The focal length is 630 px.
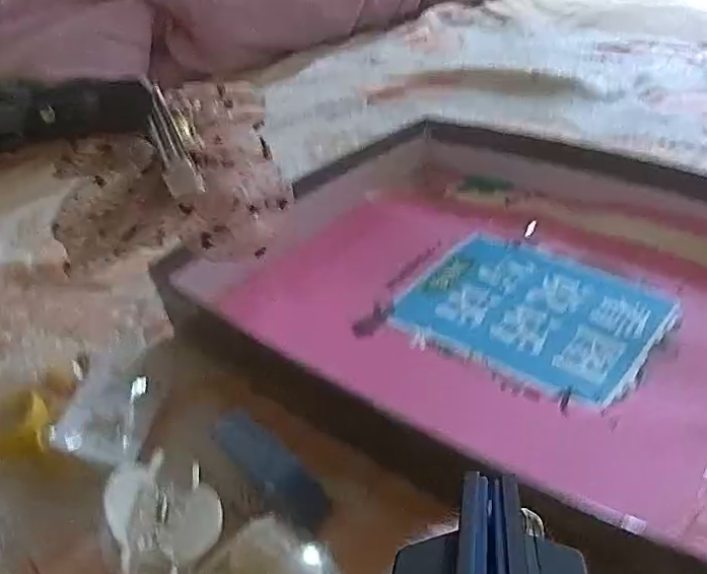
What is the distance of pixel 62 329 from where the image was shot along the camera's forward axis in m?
0.360

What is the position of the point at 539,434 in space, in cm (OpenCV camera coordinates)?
(6.8, 5.5, 21.9)

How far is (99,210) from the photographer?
179 mm

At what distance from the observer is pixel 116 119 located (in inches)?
7.11

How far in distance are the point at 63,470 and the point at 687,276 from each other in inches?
12.29

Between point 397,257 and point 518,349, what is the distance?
10.6cm

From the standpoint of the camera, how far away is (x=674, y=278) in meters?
0.280

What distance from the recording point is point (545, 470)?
0.672ft

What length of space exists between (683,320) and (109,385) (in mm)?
264

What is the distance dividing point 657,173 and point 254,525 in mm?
281

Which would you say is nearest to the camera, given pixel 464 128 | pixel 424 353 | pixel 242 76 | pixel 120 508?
pixel 120 508

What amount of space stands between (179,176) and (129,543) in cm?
11.1

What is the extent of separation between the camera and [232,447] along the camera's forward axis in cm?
20.9

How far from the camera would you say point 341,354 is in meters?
0.284

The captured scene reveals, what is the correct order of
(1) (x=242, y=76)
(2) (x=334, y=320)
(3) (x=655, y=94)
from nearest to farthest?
1. (2) (x=334, y=320)
2. (3) (x=655, y=94)
3. (1) (x=242, y=76)

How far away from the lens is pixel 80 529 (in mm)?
224

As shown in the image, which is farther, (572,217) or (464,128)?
(464,128)

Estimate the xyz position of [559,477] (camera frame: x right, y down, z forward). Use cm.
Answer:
(7.0, 6.6, 20.1)

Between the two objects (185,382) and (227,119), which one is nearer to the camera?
(227,119)

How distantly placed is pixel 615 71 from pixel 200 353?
49.7 centimetres

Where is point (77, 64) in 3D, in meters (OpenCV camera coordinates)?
(-0.381, -0.297, 0.741)

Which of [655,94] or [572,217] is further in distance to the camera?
[655,94]

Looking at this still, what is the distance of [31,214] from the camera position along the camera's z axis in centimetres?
55.9
